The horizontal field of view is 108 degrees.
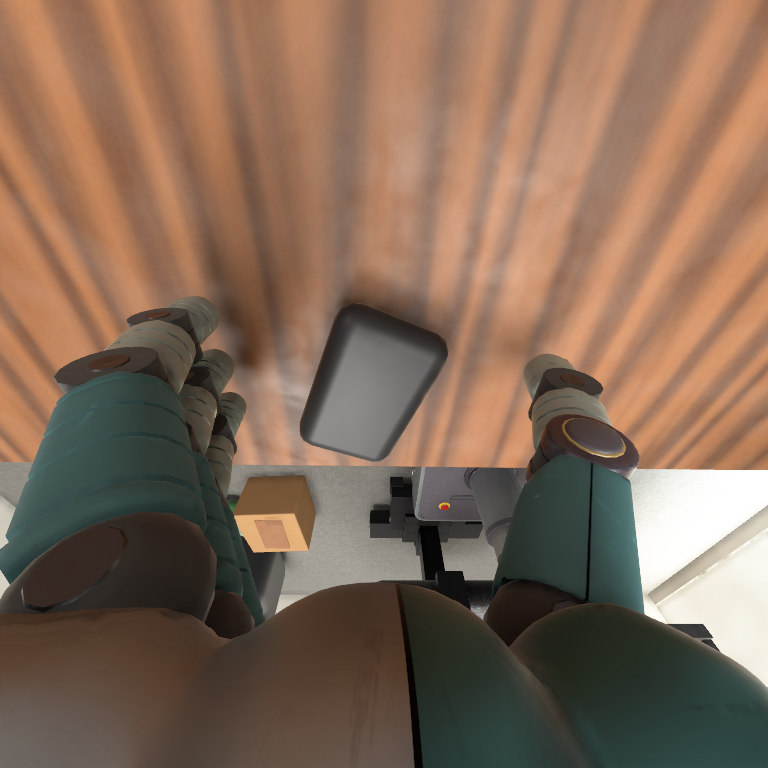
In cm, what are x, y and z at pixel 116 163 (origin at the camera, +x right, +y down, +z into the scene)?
(-15.5, -12.8, 16.3)

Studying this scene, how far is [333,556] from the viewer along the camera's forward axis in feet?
6.511

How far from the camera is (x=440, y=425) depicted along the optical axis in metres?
0.280

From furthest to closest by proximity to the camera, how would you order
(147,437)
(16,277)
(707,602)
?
(707,602) > (16,277) > (147,437)

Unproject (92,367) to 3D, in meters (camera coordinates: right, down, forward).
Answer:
(-0.098, -0.006, 0.095)

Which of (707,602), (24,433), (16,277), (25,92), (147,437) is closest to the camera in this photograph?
(147,437)

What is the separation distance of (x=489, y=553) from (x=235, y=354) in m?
2.300

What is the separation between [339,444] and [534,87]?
0.259 meters

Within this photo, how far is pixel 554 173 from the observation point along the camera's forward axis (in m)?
0.167

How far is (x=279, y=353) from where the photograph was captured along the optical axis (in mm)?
233

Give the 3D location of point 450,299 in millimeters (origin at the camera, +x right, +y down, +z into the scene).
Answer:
(50, -63, 209)

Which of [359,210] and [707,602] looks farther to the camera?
[707,602]

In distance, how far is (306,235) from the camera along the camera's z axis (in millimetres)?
184

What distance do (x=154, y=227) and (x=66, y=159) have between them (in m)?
0.049

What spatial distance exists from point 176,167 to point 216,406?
142 millimetres

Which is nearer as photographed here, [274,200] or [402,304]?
[274,200]

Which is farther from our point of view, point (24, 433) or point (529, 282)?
point (24, 433)

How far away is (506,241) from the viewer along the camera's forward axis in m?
0.187

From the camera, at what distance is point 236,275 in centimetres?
19.8

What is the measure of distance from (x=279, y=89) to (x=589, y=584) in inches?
9.60

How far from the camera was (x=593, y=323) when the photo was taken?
220 mm

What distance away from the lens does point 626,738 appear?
37 millimetres

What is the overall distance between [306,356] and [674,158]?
0.268 meters
